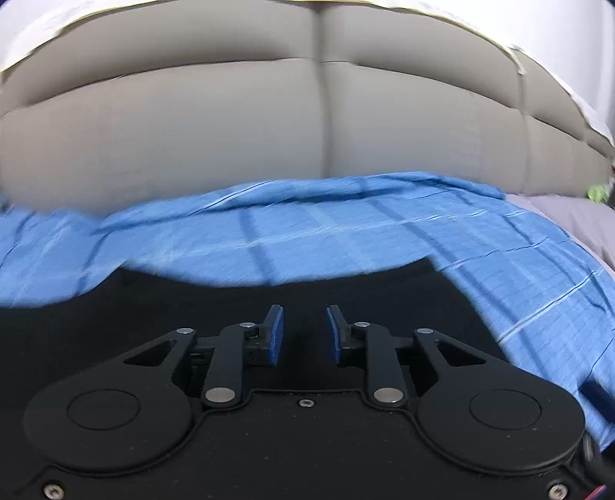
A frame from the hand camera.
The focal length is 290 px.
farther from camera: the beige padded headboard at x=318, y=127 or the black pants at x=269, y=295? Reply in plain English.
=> Measured from the camera, the farther of the beige padded headboard at x=318, y=127 and the black pants at x=269, y=295 is the beige padded headboard.
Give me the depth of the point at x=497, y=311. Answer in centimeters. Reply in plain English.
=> The range from the camera to the point at x=497, y=311 is 24.9 centimeters.
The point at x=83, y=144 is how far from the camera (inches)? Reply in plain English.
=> The z-distance from the camera to the point at x=83, y=144 is 13.5 inches.
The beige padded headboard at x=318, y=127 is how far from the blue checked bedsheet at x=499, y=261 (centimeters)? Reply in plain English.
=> The real-world distance between the blue checked bedsheet at x=499, y=261 and the beige padded headboard at x=318, y=127 is approximately 36.7 centimeters.
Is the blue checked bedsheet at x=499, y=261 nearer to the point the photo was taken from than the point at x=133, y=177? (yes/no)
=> Yes.
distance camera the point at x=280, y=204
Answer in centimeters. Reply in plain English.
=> From the viewpoint of this photo, the point at x=280, y=204 is 43.1 centimeters away.
